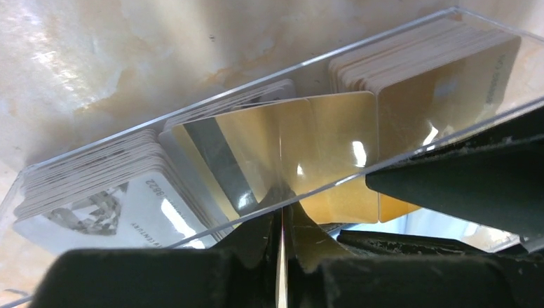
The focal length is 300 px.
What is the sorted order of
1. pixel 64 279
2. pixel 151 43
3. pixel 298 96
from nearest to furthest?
pixel 64 279
pixel 151 43
pixel 298 96

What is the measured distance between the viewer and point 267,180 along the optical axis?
0.443 ft

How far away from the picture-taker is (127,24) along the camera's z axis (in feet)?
0.32

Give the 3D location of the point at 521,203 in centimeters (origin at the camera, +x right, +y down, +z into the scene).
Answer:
(8.0, 1.6, 9.4)

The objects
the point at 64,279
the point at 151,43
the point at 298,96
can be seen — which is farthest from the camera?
the point at 298,96

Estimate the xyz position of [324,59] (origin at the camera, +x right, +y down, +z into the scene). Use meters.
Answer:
(0.022, -0.038, 0.123)

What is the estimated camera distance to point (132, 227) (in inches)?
4.59

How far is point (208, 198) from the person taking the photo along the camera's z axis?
13.7 cm

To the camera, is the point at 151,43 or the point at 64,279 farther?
the point at 151,43

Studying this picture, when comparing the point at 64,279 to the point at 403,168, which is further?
the point at 403,168

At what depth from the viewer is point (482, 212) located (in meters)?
0.11

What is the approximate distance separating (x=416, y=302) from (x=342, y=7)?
108 millimetres

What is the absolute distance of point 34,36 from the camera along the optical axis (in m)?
0.10

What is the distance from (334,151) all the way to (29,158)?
0.397 ft

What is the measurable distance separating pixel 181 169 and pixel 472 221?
0.12m

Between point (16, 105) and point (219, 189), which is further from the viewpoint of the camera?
point (219, 189)

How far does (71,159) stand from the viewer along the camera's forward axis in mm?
118

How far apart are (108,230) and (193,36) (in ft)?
0.26

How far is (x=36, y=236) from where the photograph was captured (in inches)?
4.23

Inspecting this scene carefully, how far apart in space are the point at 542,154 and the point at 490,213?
0.04 m

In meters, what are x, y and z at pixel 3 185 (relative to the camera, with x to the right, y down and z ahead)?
(-0.110, 0.013, 0.125)

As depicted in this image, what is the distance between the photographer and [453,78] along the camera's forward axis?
0.342 feet

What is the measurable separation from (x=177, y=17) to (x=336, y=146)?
74 mm
